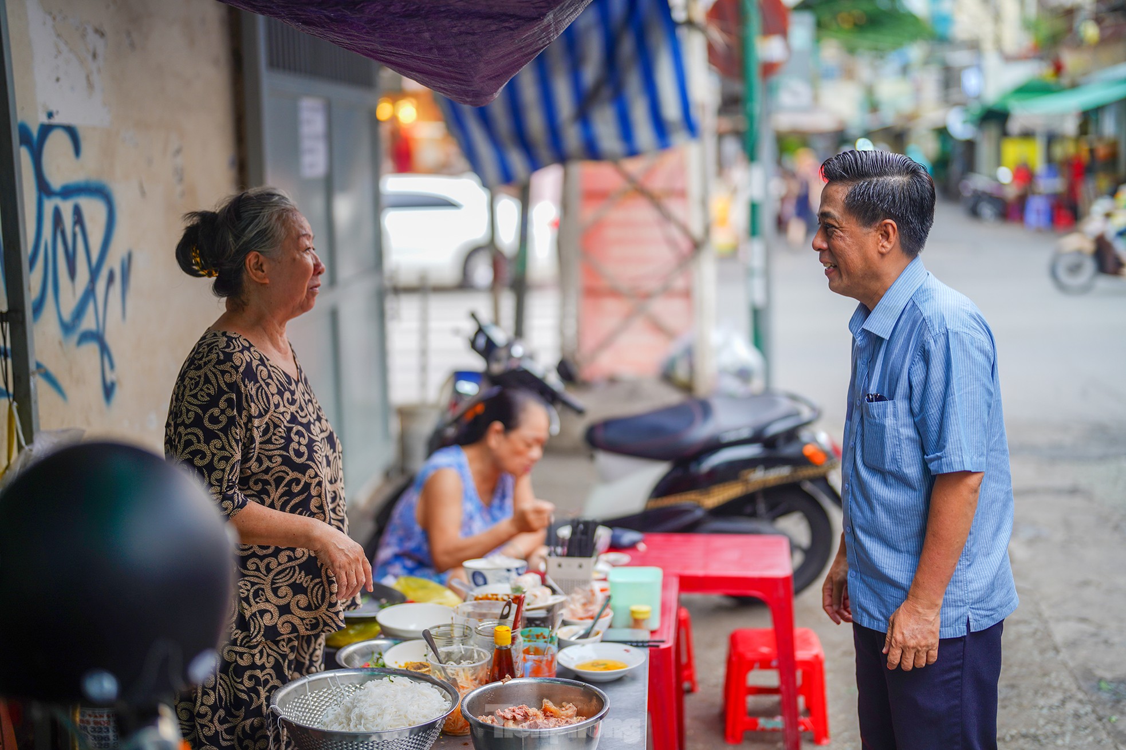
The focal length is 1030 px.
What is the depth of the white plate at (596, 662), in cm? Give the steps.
Edges: (557, 661), (646, 655)
Actual size ≈ 22.8 cm
Apparent size = √((646 - 557)² + (661 - 655)²) = 89 px
Distance from the camera = focal length × actual size / apparent size = 1030 × 22.8 / 89 = 263.9 cm
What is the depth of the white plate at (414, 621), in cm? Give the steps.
Edges: (376, 619), (453, 615)
Actual size ≈ 21.4 cm
Apparent size = √((453 - 376)² + (619 - 615)²) = 77 px
Distance from the camera = focal length × actual size / apparent size = 1030 × 21.4 / 77 = 286.3 cm
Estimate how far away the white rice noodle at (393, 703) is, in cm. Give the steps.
Edges: (320, 725), (451, 701)
Actual size ≈ 26.5 cm
Apparent size = √((451 - 320)² + (725 - 701)²) = 133 px
Distance from the camera = focal length × actual size / apparent size = 1030 × 26.5 / 133 = 205.2 cm
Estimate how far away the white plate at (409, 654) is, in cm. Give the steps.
Edges: (383, 660), (427, 647)
Actual size ≈ 11.6 cm
Apparent size = √((427 - 383)² + (660 - 647)²) = 46 px
Distance from the camera = focal length × actual size / apparent size = 1030 × 11.6 / 46 = 259.7 cm
